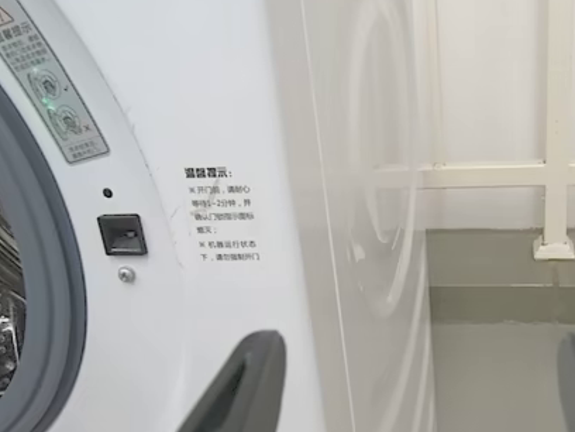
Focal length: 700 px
Between the point at column 561, row 91 and the point at column 400, row 264, the one that comes first in depth is the point at column 400, row 264.
The distance from the point at column 513, row 355 to the point at column 561, row 91 is 40.1 cm.
Looking through the camera, the point at column 513, row 355 is about 96.3 cm away.
